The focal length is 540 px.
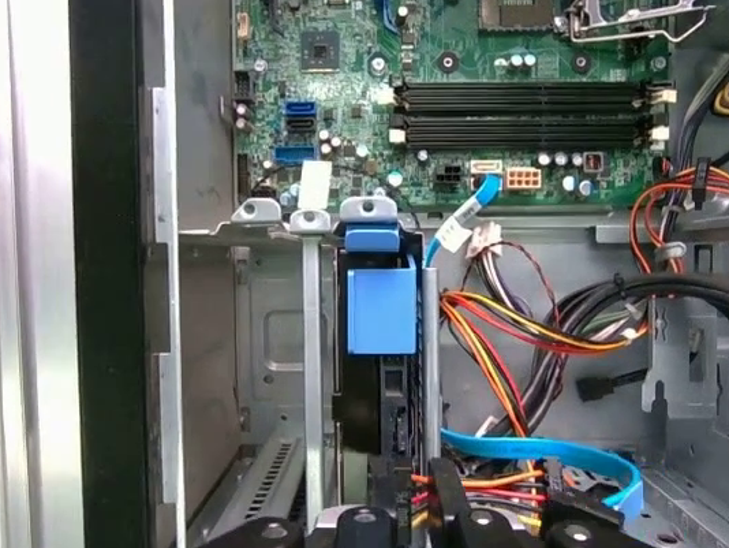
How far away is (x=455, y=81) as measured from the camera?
0.995 feet

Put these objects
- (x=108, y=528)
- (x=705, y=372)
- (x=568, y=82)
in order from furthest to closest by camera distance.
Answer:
1. (x=568, y=82)
2. (x=705, y=372)
3. (x=108, y=528)

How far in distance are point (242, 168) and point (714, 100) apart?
0.259 meters

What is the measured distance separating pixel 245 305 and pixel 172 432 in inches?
6.59

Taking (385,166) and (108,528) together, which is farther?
(385,166)

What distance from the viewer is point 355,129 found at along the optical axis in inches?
12.00

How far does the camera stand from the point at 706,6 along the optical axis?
0.273 m

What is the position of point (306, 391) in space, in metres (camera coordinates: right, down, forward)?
(-0.018, 0.037, 0.172)

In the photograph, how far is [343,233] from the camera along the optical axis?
6.81 inches

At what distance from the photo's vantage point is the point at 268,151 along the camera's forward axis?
30.6 centimetres

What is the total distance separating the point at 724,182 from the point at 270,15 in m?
0.255

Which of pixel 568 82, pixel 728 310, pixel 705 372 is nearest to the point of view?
pixel 728 310

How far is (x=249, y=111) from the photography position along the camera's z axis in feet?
0.985

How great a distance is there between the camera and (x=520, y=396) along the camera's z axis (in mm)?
254

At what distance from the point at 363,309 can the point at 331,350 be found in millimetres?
19

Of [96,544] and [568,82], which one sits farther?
[568,82]

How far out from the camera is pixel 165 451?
0.159 meters

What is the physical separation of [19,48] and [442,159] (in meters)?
0.260

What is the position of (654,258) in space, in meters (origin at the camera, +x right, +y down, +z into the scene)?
(0.160, -0.008, 0.293)

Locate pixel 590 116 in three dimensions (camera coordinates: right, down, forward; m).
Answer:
(0.127, -0.088, 0.298)

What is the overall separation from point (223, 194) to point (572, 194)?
19.5 centimetres

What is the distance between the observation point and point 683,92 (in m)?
0.308

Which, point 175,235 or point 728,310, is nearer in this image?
point 175,235
